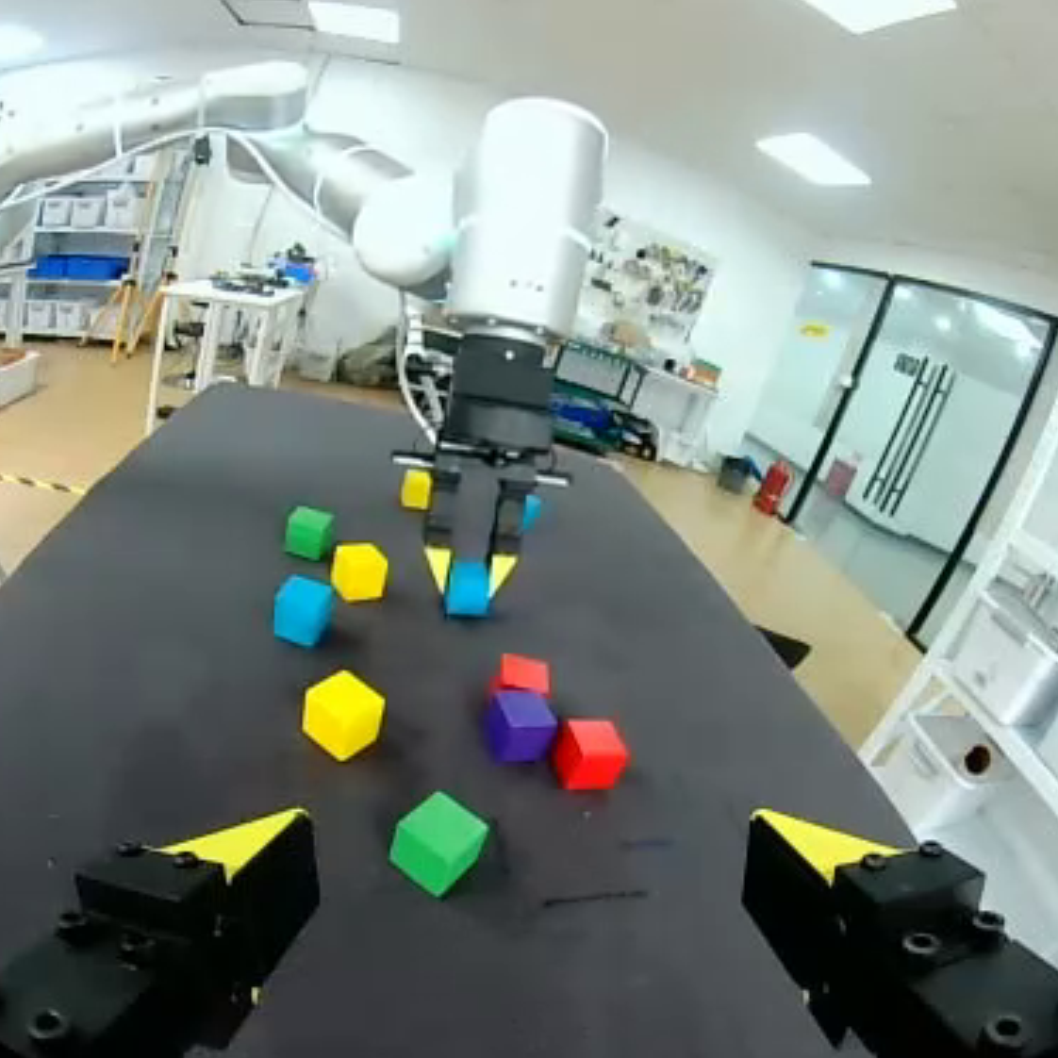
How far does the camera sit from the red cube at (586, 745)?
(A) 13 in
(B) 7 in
(A) 13 in
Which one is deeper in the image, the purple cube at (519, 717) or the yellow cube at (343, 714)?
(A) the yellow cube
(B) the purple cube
(B) the purple cube
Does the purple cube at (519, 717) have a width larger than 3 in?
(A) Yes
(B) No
(B) No
